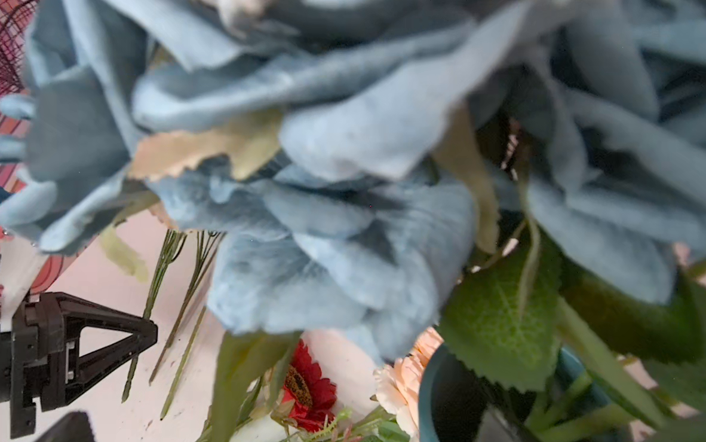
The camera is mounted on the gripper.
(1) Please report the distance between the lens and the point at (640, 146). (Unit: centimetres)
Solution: About 7.9 centimetres.
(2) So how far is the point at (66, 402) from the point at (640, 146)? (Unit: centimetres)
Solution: They're about 33.4 centimetres apart.
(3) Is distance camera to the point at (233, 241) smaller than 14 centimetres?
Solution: yes
